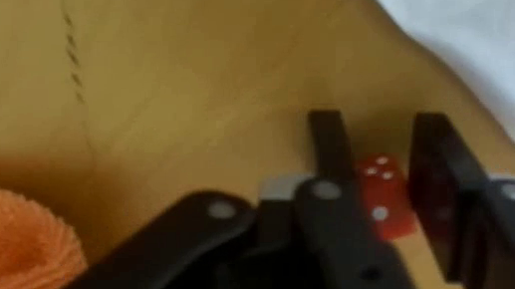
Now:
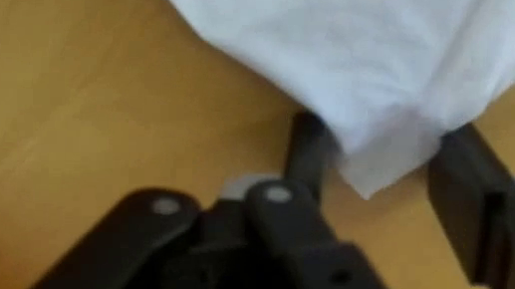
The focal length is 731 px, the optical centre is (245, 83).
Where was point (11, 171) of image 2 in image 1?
[199, 150]
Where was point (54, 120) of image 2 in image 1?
[241, 102]
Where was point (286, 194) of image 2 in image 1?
on the gripper
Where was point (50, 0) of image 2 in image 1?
out of view
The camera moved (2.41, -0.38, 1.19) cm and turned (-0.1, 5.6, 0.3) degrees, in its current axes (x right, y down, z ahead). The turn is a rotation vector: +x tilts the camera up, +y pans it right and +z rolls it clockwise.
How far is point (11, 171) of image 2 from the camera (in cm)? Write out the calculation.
Match in image 1: (199, 150)
Lens distortion: small
Corrected for the turn = (199, 150) rotated by (0.1, -5.6, -0.3) degrees = (127, 150)
Disparity in x = 127 - 11 = 116 px
Pixels from centre = 127 - 245 = -118 px
Depth = (focal length * move right - pixels from centre * move ahead) / disparity = (731 * 2.41 - (-118) * 1.19) / 116 = (1761.71 - (-140.42)) / 116 = 1902.13 / 116 = 16.4 cm
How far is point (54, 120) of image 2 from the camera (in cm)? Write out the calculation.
Match in image 1: (241, 102)
Lens distortion: small
Corrected for the turn = (241, 102) rotated by (0.1, -5.6, -0.3) degrees = (169, 101)
Disparity in x = 169 - 54 = 115 px
Pixels from centre = 169 - 245 = -76 px
Depth = (focal length * move right - pixels from centre * move ahead) / disparity = (731 * 2.41 - (-76) * 1.19) / 115 = (1761.71 - (-90.44)) / 115 = 1852.15 / 115 = 16.1 cm
